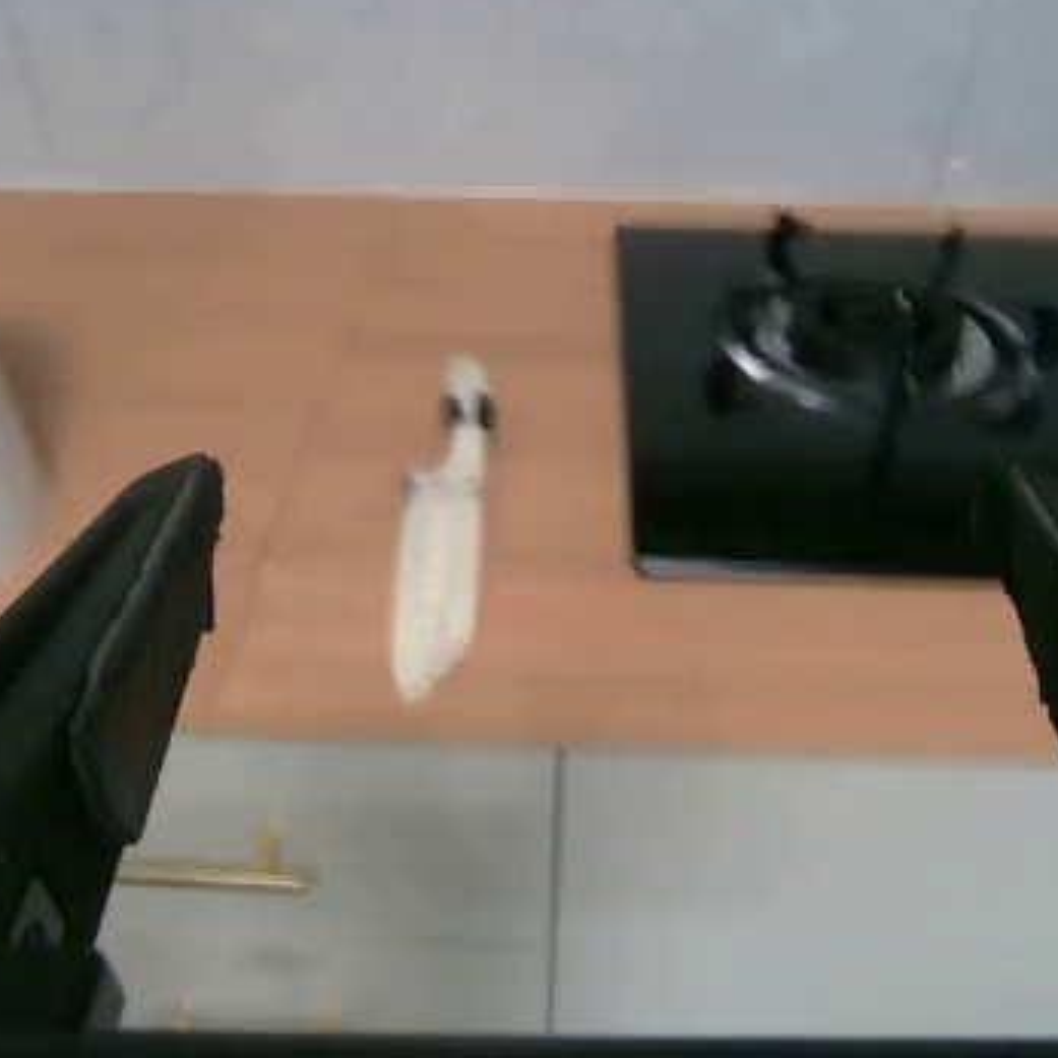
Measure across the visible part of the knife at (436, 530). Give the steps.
Physical span ≈ 3.9 cm
Edges: (403, 527), (479, 534)
Span in the image = √((479 - 403)² + (534 - 527)²) = 76 px
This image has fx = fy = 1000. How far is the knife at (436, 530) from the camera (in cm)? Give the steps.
Distance = focal length · physical span / span in the image = 1000 · 3.9 / 76 = 51.3 cm
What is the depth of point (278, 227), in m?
0.829
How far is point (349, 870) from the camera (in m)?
0.518
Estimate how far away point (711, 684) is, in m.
0.446
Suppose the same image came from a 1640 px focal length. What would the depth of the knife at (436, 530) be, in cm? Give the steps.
Distance = focal length · physical span / span in the image = 1640 · 3.9 / 76 = 84.2 cm
